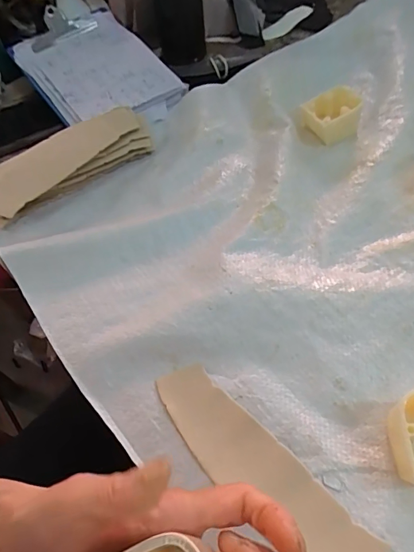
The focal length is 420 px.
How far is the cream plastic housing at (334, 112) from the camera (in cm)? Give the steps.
Edge pixels: (299, 116), (360, 116)
Real size ~ 6.8 cm
Size in pixels = 360 - 299 = 61 px
Depth = focal length * real size / size in pixels = 420 * 6.8 / 61 = 46.8 cm
